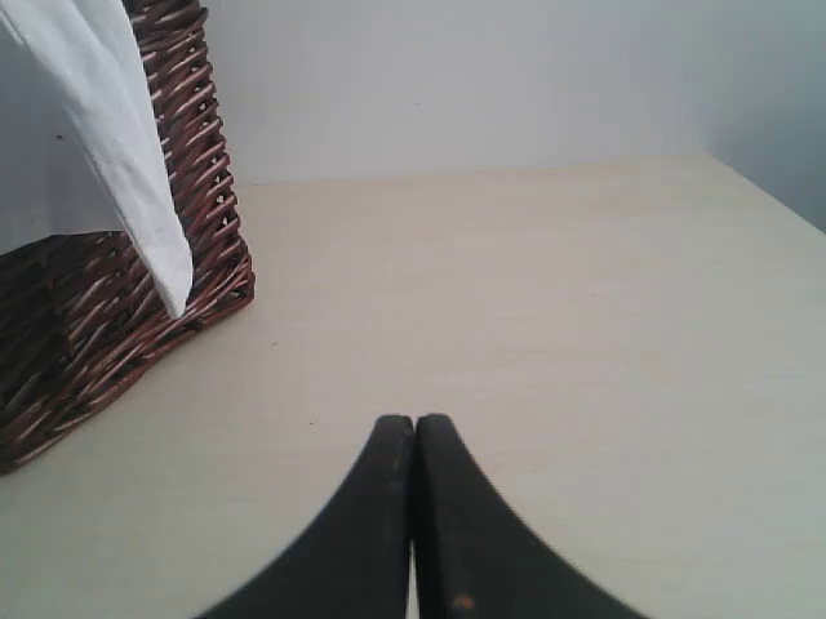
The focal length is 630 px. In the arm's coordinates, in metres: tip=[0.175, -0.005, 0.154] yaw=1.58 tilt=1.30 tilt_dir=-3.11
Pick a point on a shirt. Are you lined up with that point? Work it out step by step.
Shirt: at (111, 143)
Where the gripper would land if lowered vertically: below the image
Offset right in the image ≈ -0.118 m
Offset up in the image ≈ 0.164 m
Image right, in the arm's axes = (cos(yaw), sin(yaw)) = (cos(1.58), sin(1.58)) = (-0.009, 1.000)
Image up, in the arm's axes = (-sin(yaw), cos(yaw)) = (-1.000, -0.009)
Move = offset right × image right + offset up × image up = -0.118 × (-0.009, 1.000) + 0.164 × (-1.000, -0.009) = (-0.163, -0.119) m
New position = tip + move = (0.175, -0.005) + (-0.163, -0.119) = (0.012, -0.124) m
Length of the move = √((-0.163)² + (-0.119)²) = 0.202 m
Lined up (within 0.02 m)? 0.202 ≥ 0.02, so no
